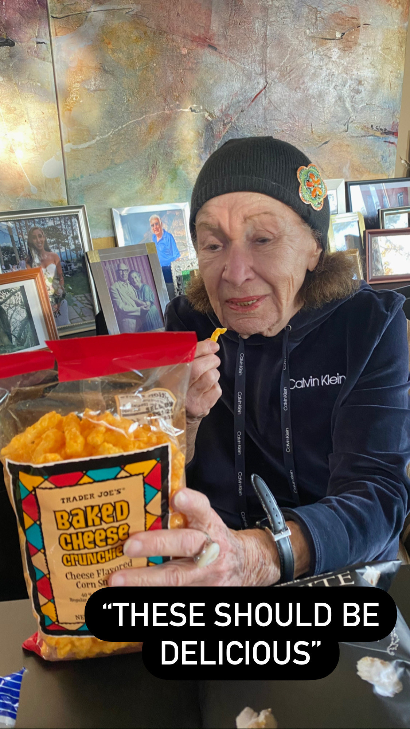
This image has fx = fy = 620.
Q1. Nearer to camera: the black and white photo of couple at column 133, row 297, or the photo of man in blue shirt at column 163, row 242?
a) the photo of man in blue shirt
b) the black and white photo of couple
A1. b

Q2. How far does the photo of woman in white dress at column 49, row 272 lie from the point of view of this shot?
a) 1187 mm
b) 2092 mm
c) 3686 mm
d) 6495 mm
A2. a

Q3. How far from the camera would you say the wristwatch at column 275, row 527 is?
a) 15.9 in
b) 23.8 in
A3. b

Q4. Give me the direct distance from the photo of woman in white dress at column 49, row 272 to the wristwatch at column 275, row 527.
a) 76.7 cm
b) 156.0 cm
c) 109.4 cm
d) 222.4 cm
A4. a

